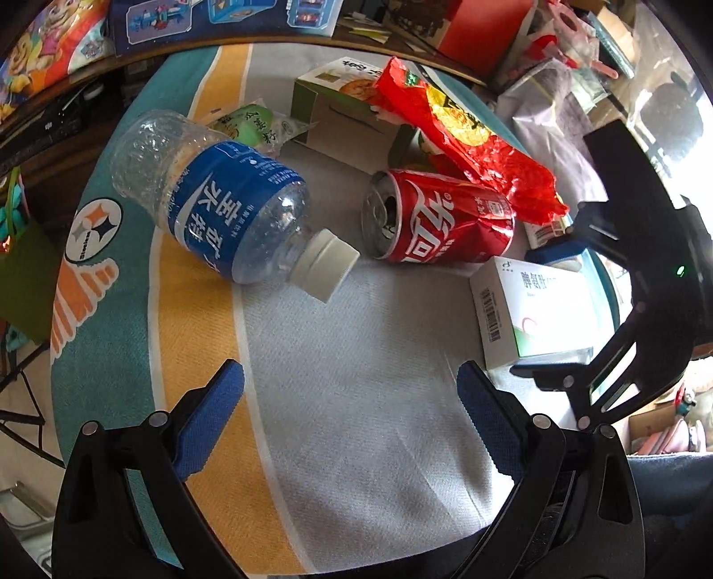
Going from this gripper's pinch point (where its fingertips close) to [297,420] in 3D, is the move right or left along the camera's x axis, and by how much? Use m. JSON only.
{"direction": "left", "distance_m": 0.026}

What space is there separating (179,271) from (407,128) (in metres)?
0.175

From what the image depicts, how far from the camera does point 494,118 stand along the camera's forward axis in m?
0.385

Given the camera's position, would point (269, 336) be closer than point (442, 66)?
Yes

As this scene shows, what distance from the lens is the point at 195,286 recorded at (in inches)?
5.44

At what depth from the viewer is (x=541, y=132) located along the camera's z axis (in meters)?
0.477

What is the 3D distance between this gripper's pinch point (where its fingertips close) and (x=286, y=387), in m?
0.035

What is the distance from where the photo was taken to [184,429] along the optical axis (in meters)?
0.062

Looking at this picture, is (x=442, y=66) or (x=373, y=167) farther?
(x=442, y=66)

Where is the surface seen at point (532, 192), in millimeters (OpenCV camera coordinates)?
(166, -88, 195)

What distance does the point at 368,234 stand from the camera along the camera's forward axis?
176 millimetres

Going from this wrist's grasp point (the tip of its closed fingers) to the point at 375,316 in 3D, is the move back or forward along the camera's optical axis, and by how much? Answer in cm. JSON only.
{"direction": "forward", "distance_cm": 3.1}

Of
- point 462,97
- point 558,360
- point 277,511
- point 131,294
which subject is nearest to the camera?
point 277,511

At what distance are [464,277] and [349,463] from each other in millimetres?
149

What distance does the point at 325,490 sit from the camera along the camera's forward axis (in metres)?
0.111

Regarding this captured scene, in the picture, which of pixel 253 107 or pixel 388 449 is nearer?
pixel 388 449

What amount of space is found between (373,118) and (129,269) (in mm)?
189

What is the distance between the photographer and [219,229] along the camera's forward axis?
103 mm

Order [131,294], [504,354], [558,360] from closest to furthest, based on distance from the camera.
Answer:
[131,294] → [504,354] → [558,360]

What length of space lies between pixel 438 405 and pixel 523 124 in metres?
0.692

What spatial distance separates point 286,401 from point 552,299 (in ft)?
0.655

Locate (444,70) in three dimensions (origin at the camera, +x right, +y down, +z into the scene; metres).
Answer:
(0.210, -0.477, 0.429)

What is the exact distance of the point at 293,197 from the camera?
115 mm

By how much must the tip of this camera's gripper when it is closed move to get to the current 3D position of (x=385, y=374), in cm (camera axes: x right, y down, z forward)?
(2.1, 1.3, 1.7)

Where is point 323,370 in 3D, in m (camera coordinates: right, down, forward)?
(-0.013, 0.043, 0.140)

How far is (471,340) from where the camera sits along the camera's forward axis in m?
0.171

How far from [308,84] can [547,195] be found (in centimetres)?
22.7
